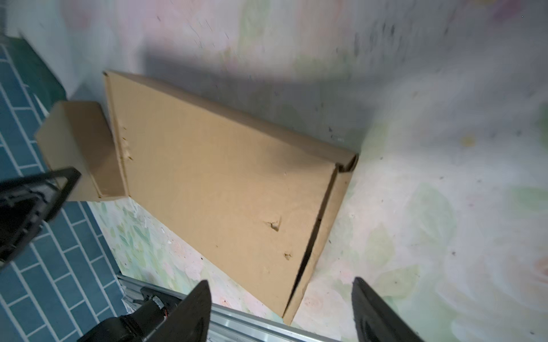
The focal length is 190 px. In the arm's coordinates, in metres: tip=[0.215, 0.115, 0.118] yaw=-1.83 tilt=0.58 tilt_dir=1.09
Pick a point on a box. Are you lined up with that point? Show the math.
Box: at (242, 184)
Spot straight below the gripper: (317, 231)
Error right in the image ≈ -0.066 m
Error up in the image ≈ 0.021 m
Image right, in the arm's axes = (cos(yaw), sin(yaw)) = (cos(-1.83), sin(-1.83)) = (-0.256, -0.967)
Image up, in the arm's axes = (-sin(yaw), cos(yaw)) = (0.967, -0.256)
Move = error right × image right + error up × image up = -0.066 × (-0.256, -0.967) + 0.021 × (0.967, -0.256) = (0.037, 0.058) m
New position = tip + move = (0.215, 0.115) + (0.037, 0.058) = (0.252, 0.173) m
Length of the move = √(0.037² + 0.058²) = 0.069 m
Lined up (within 0.02 m)? 0.069 ≥ 0.02, so no
